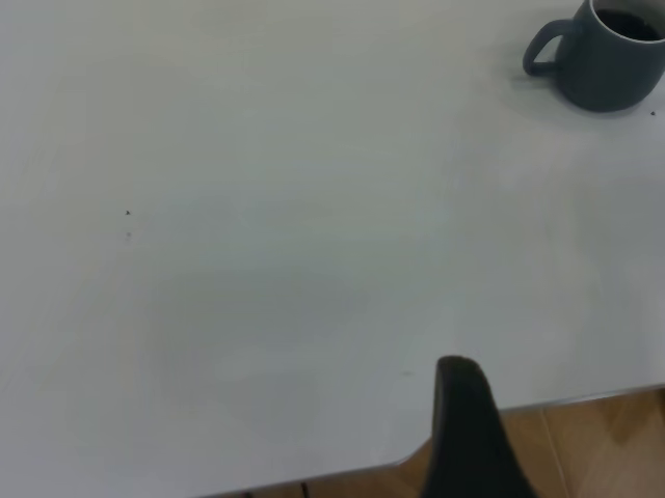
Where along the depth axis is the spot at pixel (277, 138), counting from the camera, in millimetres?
Roughly 572 mm.

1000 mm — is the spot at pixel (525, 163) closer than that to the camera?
Yes.

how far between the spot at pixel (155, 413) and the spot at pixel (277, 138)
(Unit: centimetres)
Roughly 25.8 cm.

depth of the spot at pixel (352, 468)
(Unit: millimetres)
Roughly 447 mm.

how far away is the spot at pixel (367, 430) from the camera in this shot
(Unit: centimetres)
Roughly 45.9 cm.

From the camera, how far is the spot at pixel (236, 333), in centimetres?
Roughly 48.9 cm.

